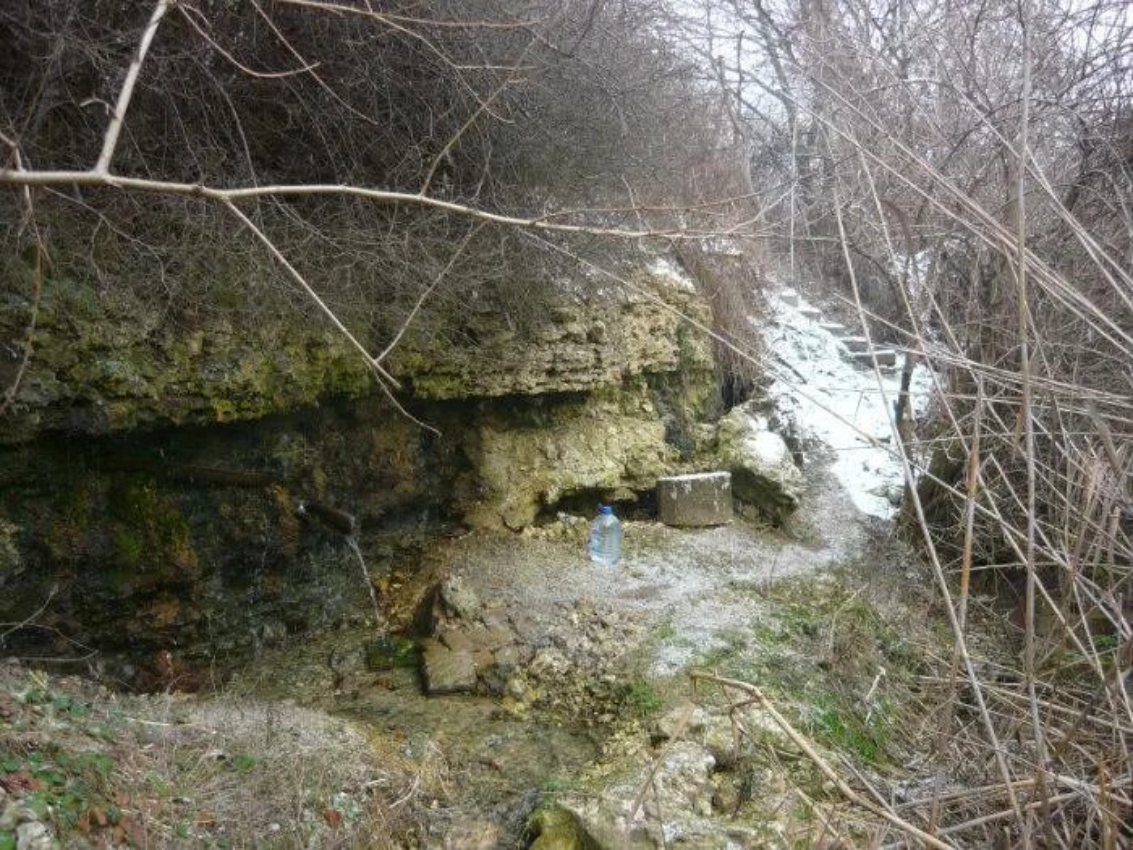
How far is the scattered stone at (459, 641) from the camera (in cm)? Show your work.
Edge pixels: (437, 639), (473, 641)
True span ≈ 20.1 cm
Span in the image = √((473 - 437)² + (641 - 639)²) = 36 px
Focal length ≈ 770 px
Distance from the camera = focal length × true span / span in the image = 770 × 20.1 / 36 = 429.9 cm
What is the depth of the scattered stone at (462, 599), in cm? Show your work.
Edge pixels: (460, 575), (460, 618)
True span ≈ 24.9 cm
Span in the image = 618 - 575 = 43 px
Distance from the camera = focal length × true span / span in the image = 770 × 24.9 / 43 = 445.9 cm
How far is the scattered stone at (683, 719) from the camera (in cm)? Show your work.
Edge pixels: (652, 731), (706, 714)
True span ≈ 26.3 cm
Span in the image = √((706 - 652)² + (731 - 714)²) = 57 px
Distance from the camera = focal length × true span / span in the image = 770 × 26.3 / 57 = 355.3 cm
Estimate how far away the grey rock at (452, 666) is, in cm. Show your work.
Edge pixels: (420, 668), (477, 668)
True span ≈ 30.4 cm
Span in the image = 477 - 420 = 57 px
Distance from the camera = focal length × true span / span in the image = 770 × 30.4 / 57 = 410.7 cm
